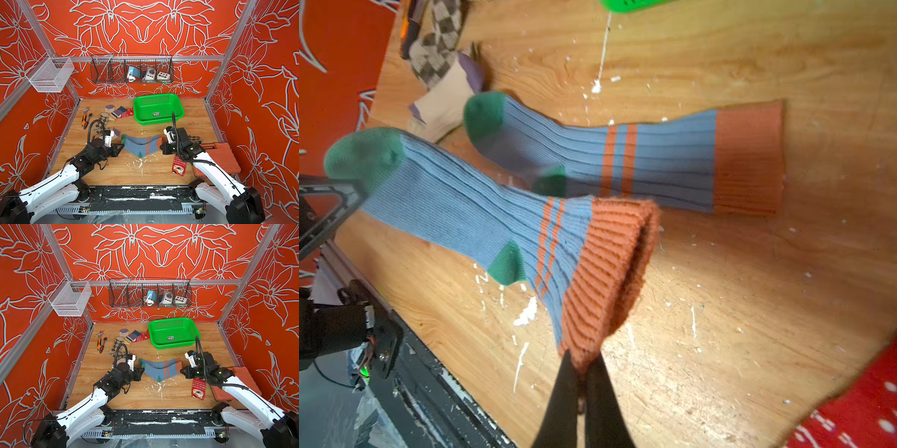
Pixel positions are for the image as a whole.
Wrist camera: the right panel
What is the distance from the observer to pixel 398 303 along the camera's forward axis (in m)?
0.37

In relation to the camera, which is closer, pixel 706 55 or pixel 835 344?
pixel 835 344

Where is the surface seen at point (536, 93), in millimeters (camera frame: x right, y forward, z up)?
(-75, 295, 147)

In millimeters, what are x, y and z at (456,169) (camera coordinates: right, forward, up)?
(-119, 203, 43)

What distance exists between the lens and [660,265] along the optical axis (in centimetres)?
20.8

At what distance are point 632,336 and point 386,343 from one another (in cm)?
39.1

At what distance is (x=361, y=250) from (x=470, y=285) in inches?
12.91

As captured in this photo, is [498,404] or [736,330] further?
[498,404]

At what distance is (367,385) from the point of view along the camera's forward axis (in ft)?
1.26

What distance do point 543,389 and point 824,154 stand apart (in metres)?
0.28

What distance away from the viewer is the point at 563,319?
110 millimetres

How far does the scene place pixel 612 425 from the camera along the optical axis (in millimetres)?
63

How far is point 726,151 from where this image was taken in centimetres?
19.6

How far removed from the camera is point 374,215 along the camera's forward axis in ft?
0.67

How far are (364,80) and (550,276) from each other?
71.7 centimetres

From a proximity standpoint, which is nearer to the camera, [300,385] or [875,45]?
[875,45]

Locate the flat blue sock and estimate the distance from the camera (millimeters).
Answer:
[667, 162], 213 millimeters

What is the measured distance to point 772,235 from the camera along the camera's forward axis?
17.9cm
